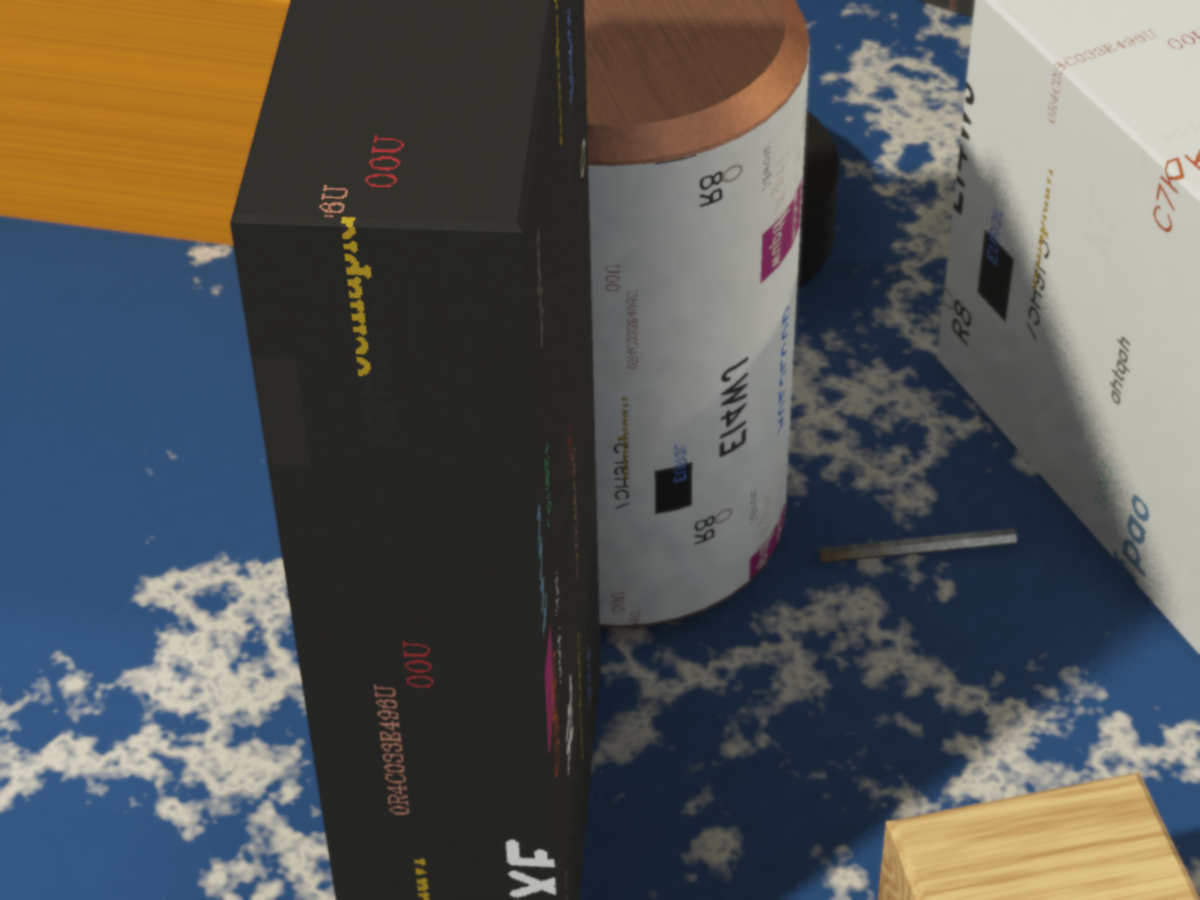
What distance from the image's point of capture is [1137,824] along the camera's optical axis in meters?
0.402

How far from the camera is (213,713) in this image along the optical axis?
476mm

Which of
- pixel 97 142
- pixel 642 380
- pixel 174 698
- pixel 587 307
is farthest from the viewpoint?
pixel 97 142

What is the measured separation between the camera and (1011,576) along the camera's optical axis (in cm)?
49.8

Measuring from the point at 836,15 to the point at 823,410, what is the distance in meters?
0.143

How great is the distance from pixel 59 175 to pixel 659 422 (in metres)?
0.189

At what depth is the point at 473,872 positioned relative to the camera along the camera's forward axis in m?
0.384

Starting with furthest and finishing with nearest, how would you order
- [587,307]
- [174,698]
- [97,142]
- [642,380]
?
[97,142], [174,698], [642,380], [587,307]

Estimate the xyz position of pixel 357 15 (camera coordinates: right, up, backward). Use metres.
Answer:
(-0.031, 0.056, -0.323)

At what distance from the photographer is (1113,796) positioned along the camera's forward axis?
1.332ft

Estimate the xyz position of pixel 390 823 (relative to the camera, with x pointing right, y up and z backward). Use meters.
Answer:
(-0.031, -0.056, -0.377)

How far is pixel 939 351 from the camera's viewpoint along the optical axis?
53.9cm

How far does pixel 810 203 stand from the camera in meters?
0.550

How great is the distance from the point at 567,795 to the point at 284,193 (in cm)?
14.0

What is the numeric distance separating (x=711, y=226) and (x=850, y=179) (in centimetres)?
17.4

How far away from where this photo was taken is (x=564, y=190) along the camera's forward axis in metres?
0.351

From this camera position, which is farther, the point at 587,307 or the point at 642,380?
the point at 642,380

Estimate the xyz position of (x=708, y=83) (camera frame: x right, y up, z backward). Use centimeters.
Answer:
(1.8, 6.0, -41.1)

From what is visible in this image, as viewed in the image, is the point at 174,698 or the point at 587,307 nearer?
the point at 587,307

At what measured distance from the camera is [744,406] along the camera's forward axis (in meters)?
0.455

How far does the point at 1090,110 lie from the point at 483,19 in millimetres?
166

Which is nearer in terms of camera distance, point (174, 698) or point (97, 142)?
point (174, 698)

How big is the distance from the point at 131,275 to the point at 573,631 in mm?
204
